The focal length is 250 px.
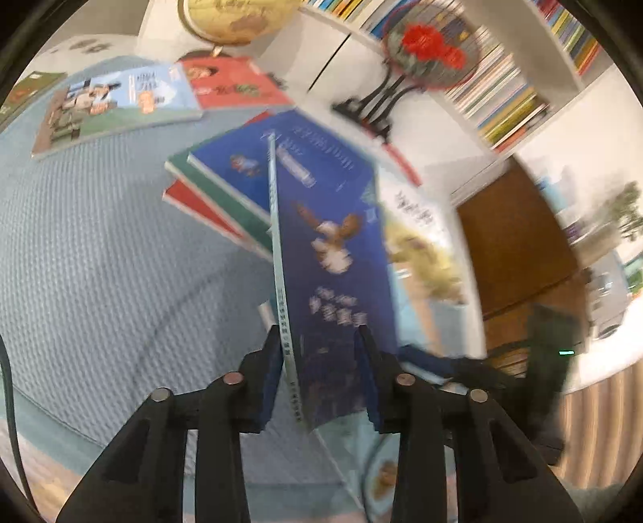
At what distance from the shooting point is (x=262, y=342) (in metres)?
0.168

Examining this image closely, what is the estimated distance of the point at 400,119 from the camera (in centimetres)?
47.2

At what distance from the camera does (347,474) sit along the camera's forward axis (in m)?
0.148

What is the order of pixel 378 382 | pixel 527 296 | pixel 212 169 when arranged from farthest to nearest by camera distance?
pixel 527 296 → pixel 212 169 → pixel 378 382

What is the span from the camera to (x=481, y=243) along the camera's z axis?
52.7 centimetres

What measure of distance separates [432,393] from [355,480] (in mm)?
156

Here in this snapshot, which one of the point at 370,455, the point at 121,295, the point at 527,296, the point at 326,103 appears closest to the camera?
the point at 121,295

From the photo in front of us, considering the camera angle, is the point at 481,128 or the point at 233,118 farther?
the point at 481,128

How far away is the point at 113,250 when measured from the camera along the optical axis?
133 mm

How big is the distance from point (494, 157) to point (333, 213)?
57.5cm

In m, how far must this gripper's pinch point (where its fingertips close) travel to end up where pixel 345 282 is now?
0.085

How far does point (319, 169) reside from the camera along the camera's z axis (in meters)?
0.271

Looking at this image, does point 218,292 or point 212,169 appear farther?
point 212,169

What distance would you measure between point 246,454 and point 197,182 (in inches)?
8.45

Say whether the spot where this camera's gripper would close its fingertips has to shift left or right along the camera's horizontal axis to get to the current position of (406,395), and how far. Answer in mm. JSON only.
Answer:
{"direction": "right", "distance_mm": 28}

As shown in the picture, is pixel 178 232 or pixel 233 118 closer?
pixel 178 232

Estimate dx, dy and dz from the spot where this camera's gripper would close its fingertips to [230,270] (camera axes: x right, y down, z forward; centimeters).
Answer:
(-6.6, -3.5, 4.9)

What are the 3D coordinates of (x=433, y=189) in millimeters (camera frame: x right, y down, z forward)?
(278, -196, 533)

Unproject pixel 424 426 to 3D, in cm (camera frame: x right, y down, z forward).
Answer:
(2.9, 4.3, 5.4)

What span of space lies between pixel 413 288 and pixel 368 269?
0.280 feet

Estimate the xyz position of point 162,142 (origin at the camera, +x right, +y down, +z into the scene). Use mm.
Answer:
(-157, -129, 188)

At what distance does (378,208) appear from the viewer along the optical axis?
0.311m

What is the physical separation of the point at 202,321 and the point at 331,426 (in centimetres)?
12.3

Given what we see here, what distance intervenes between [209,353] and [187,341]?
0.016m

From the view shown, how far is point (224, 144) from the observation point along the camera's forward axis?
0.703 feet

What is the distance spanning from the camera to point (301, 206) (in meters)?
0.223

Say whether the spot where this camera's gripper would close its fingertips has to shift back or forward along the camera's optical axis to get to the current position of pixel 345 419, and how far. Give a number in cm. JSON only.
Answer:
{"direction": "forward", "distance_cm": 3.9}
